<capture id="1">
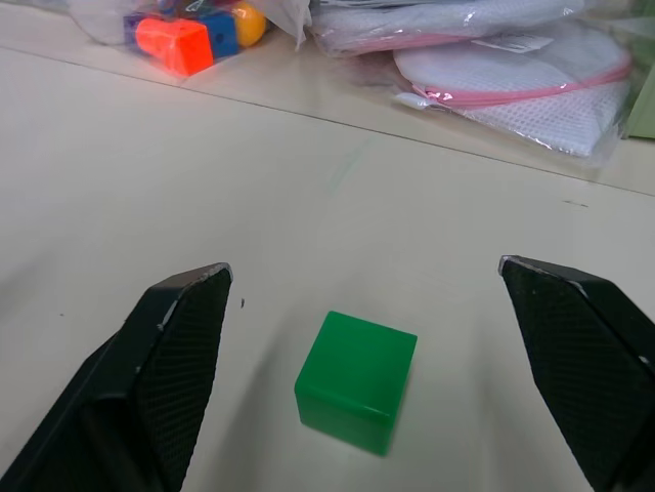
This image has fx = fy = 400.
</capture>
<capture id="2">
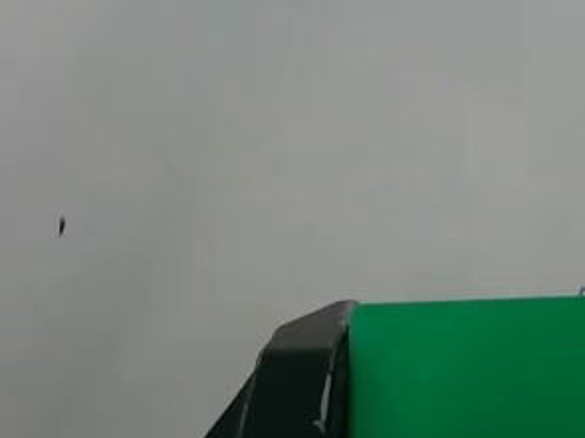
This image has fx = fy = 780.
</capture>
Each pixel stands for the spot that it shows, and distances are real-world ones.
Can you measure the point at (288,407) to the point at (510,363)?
I get 22 millimeters.

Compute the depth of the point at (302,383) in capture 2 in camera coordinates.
Maybe 70 millimeters.

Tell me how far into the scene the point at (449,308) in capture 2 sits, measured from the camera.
That's 79 millimeters.

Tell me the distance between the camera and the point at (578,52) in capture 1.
272 millimeters, roughly.

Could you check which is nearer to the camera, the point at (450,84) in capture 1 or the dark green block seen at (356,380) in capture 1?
The dark green block seen at (356,380) in capture 1 is nearer.

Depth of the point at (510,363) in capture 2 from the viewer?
I'd say 73 millimeters.

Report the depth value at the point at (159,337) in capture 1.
Maybe 63 millimeters.

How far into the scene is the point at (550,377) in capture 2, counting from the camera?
About 71 millimeters from the camera.

